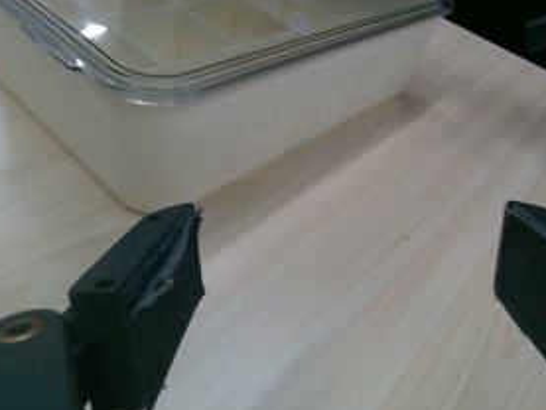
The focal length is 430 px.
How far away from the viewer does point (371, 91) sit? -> It's about 12.7 inches away.
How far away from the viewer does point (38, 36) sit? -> It's about 7.4 inches away.
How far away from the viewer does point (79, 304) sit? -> It's about 2.6 inches away.
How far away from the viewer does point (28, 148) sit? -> It's about 10.0 inches away.
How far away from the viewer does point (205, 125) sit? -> It's about 7.9 inches away.
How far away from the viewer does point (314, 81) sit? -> It's about 9.7 inches away.
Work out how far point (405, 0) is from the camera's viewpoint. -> Looks like 13.9 inches.
